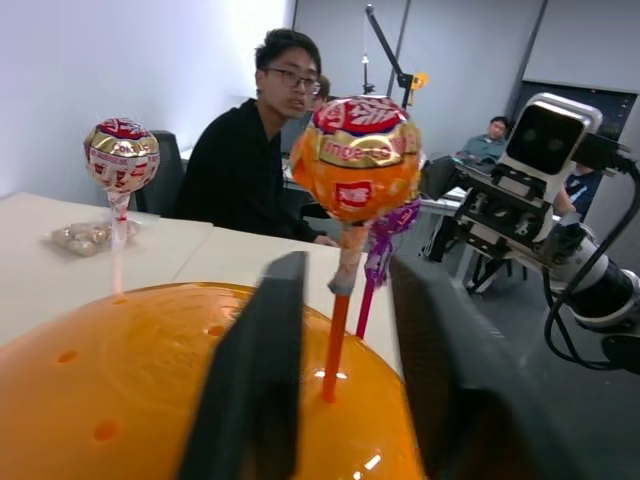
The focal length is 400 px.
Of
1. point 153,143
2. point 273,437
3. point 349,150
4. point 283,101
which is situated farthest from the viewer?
point 283,101

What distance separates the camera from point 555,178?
0.892 feet

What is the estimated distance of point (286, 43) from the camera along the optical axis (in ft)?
3.273

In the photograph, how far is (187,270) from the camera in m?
0.597

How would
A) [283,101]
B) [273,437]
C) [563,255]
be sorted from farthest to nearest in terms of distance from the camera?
[283,101] > [563,255] > [273,437]

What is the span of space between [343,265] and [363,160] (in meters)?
0.035

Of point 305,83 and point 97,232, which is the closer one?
point 97,232

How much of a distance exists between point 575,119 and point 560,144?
1.7cm

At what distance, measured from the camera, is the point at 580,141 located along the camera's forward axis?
0.826 ft

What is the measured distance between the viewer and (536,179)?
277 mm

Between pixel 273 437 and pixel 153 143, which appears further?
pixel 153 143

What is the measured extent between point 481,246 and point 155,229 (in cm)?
57.7

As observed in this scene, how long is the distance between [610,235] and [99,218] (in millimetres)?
735

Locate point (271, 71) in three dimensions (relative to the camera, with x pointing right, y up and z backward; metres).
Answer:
(-0.123, 0.435, -1.008)

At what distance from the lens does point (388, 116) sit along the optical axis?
0.107 m

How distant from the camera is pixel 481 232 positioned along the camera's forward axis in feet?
1.018

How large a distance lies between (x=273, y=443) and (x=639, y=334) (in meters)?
0.428

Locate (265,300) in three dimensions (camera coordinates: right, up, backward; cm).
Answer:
(-1.0, -1.1, -7.4)

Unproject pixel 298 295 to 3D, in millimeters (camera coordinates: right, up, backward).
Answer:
(-4, -11, -78)

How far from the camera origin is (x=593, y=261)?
0.998 ft

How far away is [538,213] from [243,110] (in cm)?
85.1

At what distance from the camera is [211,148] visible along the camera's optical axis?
0.981m
